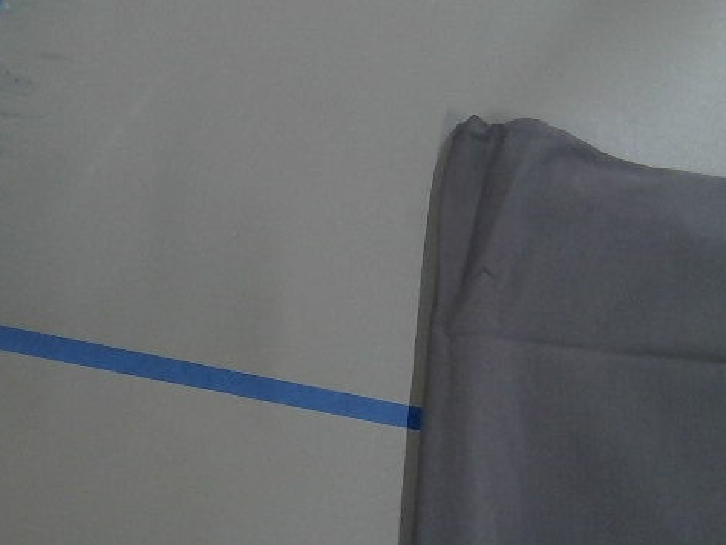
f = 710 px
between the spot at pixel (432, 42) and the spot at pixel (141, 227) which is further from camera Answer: the spot at pixel (432, 42)
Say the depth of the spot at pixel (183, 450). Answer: 29.2 cm
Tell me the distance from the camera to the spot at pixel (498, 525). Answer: 30.2 cm
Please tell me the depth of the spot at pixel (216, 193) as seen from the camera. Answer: 32.8 cm
